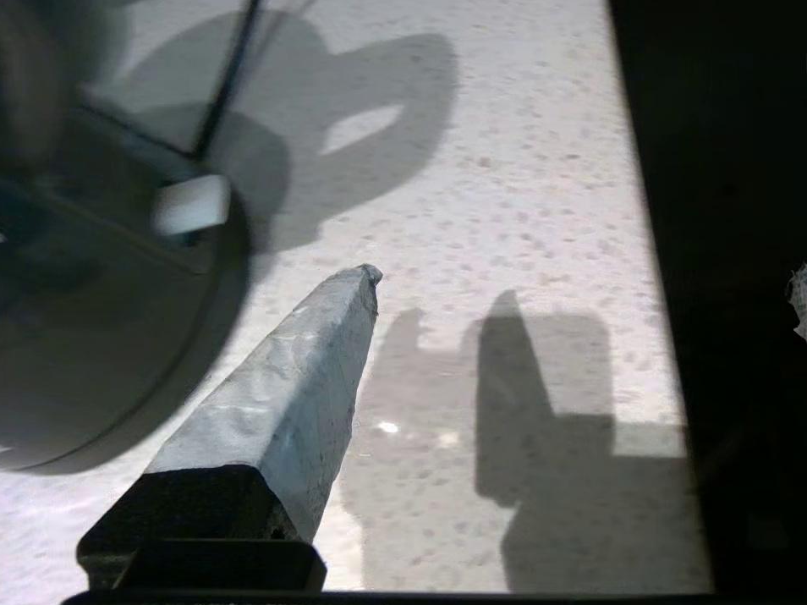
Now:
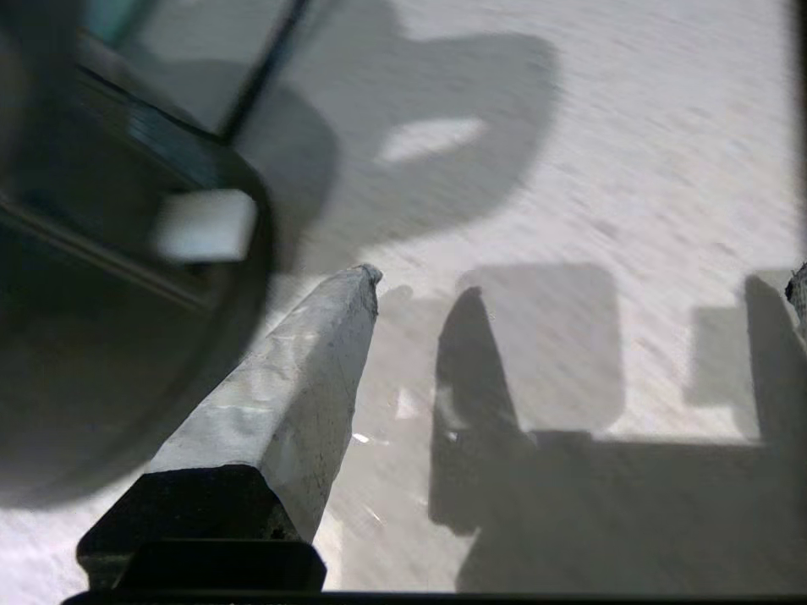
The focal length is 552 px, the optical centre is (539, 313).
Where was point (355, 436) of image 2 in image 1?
hidden
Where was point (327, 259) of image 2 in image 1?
[295, 230]
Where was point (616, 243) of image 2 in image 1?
[507, 169]
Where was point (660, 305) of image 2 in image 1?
[544, 204]
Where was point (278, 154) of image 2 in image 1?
[243, 164]
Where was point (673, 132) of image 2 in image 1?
[538, 84]
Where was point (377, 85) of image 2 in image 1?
[311, 97]
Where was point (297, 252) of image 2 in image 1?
[271, 231]
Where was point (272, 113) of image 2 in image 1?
[232, 136]
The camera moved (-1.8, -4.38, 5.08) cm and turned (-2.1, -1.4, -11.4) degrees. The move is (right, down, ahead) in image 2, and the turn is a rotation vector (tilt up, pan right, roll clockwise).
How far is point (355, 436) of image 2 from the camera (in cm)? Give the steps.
In image 1: hidden, so can't triangulate
Depth by eye ≈ 15.3 cm
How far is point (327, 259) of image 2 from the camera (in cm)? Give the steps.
In image 1: (295, 230)
Lens distortion: small
With the camera's turn undone = (295, 230) rotated by (2.1, 1.4, 11.4) degrees = (332, 165)
Disparity in y = 165 − 259 = -94 px
Pixels from centre = 165 − 313 = -148 px
Depth = (focal length × move down − pixels from centre × move ahead) ÷ disparity = (552 × (-4.38) − (-148) × 5.08) ÷ (-94) = (-2417.76 − (-751.84)) ÷ (-94) = -1665.92 ÷ (-94) = 17.7 cm
